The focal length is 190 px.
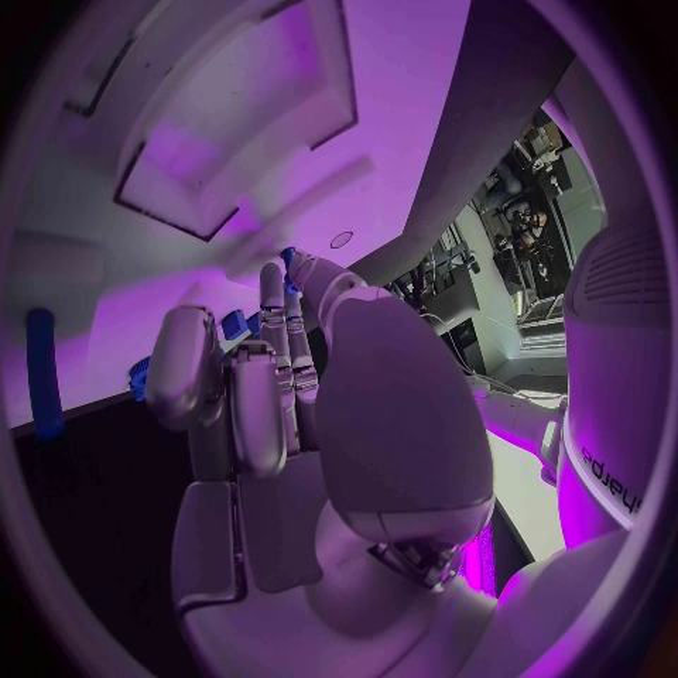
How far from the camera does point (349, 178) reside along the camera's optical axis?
9.4cm

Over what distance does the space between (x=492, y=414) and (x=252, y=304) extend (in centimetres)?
52.5

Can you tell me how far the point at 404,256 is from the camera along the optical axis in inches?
15.42

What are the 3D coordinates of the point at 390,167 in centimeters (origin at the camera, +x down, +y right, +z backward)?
(-9.3, 3.8, -10.6)

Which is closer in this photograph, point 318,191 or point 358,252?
point 318,191

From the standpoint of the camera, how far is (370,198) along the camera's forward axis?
12.3cm

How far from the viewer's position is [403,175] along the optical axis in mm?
120

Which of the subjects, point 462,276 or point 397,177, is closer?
point 397,177

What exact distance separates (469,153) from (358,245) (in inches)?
5.63

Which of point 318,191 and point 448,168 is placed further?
point 448,168

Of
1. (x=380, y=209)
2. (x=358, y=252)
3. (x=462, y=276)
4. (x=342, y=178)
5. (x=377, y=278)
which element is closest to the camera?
(x=342, y=178)

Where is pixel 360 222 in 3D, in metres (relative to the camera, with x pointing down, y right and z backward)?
(-0.079, 0.023, -0.150)

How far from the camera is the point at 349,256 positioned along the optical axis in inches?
8.63

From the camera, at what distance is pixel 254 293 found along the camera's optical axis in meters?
0.166

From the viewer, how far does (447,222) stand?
0.295 metres

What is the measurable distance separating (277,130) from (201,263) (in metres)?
0.083

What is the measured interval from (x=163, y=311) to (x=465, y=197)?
373 millimetres

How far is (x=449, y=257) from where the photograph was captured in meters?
1.232

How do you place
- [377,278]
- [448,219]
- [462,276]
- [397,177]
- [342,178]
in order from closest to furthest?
[342,178] → [397,177] → [448,219] → [377,278] → [462,276]

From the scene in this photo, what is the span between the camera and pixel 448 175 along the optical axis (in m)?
0.148

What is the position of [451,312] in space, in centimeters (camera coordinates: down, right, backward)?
(-15.7, 91.6, -131.6)

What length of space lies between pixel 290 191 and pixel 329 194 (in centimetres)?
2.3

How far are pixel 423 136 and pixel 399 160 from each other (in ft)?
0.070
